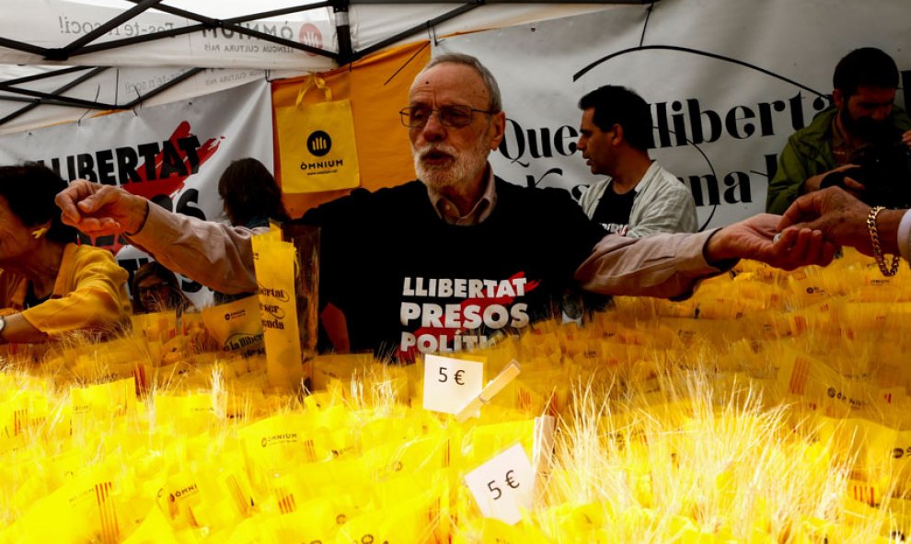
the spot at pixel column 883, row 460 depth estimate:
82.4cm
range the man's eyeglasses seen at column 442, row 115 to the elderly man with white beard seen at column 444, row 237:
20.7cm
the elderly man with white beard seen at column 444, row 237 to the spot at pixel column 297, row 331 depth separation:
39.0cm
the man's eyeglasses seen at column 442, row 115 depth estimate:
158.5cm
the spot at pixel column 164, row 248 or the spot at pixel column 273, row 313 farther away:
the spot at pixel column 164, row 248
